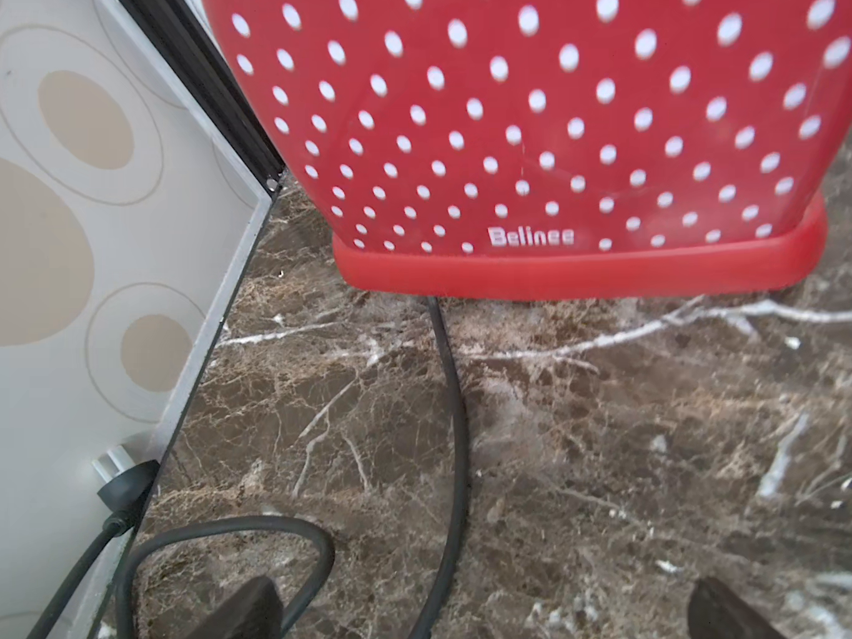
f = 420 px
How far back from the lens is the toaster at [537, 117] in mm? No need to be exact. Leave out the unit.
158
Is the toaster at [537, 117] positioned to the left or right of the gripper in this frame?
right
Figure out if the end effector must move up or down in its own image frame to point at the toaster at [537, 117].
up
